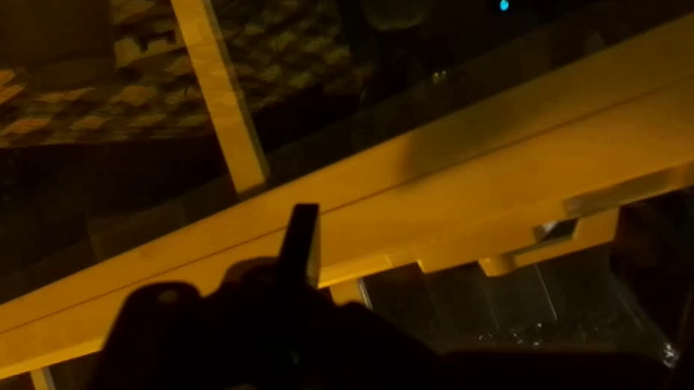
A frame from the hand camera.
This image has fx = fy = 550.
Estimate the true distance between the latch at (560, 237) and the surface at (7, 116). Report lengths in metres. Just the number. 0.307
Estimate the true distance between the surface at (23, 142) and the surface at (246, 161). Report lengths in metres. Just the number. 0.178
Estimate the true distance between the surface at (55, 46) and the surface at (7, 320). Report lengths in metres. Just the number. 0.147
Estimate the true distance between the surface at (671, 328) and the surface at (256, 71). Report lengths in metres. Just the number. 0.163
